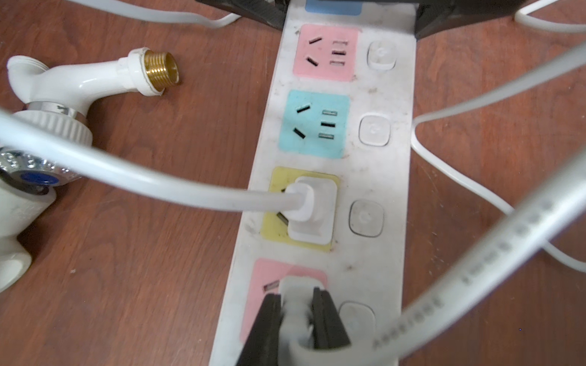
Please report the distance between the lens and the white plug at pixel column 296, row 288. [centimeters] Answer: Around 9.8 centimeters.
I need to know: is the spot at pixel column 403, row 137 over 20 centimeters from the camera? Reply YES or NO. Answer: NO.
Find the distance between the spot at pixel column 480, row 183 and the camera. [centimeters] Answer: Depth: 15.0 centimeters.
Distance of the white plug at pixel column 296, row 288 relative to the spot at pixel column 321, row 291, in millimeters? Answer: Roughly 10 millimeters.
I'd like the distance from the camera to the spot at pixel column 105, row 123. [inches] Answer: Maybe 6.7 inches.
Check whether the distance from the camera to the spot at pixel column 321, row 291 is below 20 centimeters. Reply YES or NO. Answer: YES.
